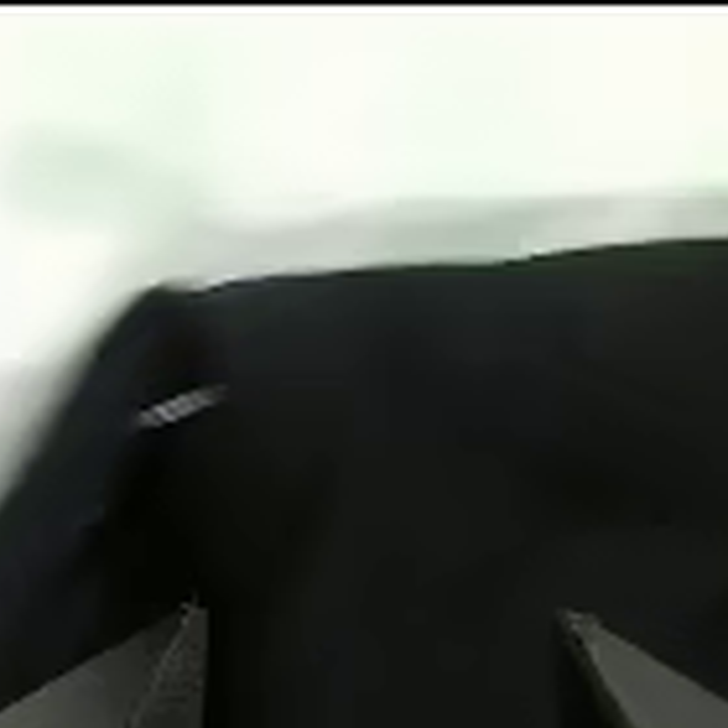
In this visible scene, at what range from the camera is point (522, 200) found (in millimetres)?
287

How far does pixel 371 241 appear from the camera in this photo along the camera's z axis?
270mm

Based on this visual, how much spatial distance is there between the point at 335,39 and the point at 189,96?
0.034 metres

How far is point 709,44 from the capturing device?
1.007 feet

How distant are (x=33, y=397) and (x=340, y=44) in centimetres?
9.5

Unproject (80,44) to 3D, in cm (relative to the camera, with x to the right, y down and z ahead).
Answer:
(-5.2, -5.9, 23.7)

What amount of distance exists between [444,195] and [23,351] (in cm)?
9.7

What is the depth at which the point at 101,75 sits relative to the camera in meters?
0.240

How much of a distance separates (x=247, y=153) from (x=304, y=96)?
17 mm

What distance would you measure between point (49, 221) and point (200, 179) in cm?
3.1

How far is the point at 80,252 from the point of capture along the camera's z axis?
0.241 meters

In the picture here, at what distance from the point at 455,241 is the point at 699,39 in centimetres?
8.3

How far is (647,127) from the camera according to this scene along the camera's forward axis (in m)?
0.301

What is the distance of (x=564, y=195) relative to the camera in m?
0.292

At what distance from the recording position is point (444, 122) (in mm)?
275

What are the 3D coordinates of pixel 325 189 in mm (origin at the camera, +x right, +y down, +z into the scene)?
(-8, -36, 263)

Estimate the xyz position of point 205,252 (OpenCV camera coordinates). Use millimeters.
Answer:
(-32, -22, 252)

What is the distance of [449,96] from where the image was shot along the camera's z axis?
275mm
